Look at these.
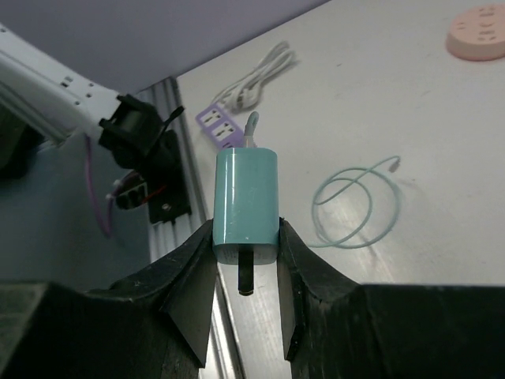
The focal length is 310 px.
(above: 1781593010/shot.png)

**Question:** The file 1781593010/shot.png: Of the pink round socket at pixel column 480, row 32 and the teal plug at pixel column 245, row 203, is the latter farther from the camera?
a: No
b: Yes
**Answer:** a

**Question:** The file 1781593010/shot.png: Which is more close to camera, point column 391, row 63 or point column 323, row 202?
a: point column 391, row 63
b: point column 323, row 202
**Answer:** b

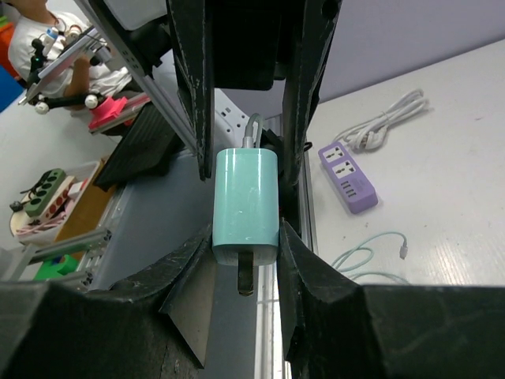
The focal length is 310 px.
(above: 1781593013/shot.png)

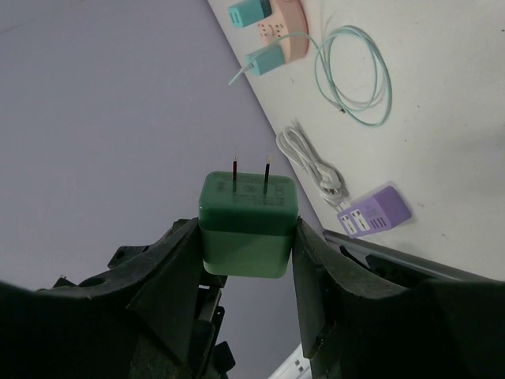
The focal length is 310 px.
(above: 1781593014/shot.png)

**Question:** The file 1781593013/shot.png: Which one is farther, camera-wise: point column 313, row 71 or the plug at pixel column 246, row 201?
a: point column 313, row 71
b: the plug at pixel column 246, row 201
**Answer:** a

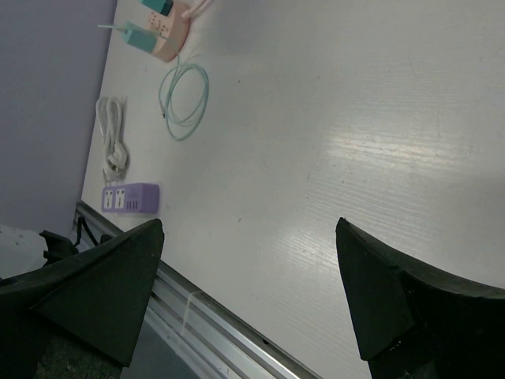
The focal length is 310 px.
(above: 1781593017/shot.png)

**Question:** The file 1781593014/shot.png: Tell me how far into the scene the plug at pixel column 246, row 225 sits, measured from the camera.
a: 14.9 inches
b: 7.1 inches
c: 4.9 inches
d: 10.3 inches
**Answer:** c

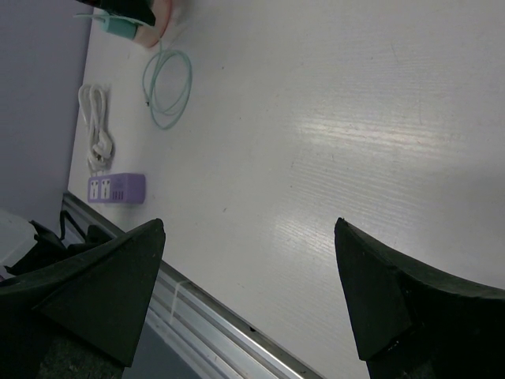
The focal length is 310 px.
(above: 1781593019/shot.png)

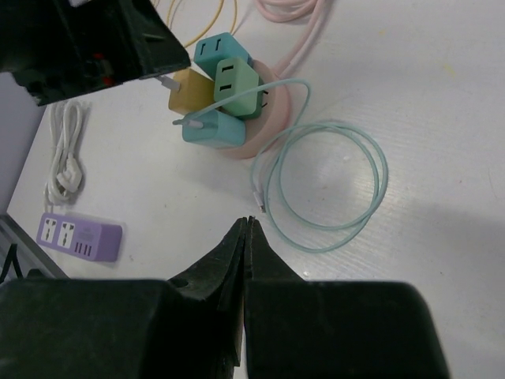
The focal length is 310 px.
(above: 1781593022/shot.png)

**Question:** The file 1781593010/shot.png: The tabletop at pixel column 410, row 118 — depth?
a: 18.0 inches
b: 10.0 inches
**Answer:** a

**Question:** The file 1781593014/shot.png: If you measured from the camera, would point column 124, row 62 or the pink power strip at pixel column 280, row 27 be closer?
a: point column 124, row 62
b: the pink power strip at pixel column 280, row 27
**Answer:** b

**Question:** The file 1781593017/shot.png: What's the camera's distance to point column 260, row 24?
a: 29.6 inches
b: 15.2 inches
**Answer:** b

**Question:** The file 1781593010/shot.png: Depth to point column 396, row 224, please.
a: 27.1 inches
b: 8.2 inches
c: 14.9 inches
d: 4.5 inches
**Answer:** c

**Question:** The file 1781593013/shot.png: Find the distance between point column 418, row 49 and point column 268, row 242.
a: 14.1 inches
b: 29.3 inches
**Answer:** b

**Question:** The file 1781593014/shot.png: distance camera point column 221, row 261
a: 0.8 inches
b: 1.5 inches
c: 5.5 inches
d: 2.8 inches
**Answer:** c

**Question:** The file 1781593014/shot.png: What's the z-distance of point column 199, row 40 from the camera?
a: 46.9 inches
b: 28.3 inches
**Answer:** b

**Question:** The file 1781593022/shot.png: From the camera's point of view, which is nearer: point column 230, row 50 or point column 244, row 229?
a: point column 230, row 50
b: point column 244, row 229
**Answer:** b

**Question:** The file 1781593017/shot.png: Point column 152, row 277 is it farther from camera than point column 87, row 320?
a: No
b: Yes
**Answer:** b

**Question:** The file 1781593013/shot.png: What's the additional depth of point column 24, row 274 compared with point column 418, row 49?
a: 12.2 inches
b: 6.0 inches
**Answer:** b

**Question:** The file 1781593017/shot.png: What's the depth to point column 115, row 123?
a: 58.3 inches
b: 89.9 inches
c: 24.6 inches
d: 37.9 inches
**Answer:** c

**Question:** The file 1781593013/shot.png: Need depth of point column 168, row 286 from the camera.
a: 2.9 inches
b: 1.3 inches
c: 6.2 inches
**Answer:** a

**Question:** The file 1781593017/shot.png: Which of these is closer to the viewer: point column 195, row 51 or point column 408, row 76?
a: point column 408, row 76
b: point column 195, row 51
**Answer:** a

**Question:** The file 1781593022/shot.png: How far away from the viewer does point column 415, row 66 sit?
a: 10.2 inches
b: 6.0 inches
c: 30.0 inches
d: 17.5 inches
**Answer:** a

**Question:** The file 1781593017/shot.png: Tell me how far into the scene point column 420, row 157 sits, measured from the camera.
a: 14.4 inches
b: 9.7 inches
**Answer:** b

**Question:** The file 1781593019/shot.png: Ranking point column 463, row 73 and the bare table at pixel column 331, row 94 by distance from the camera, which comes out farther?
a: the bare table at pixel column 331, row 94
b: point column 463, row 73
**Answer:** a

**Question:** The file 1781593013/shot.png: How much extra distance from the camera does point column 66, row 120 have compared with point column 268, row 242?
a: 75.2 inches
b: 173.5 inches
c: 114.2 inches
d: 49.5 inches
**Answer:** a

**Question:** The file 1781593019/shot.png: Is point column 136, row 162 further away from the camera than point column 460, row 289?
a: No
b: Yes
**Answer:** b

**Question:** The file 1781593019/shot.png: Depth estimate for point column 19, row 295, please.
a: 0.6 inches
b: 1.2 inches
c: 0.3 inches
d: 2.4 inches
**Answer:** d

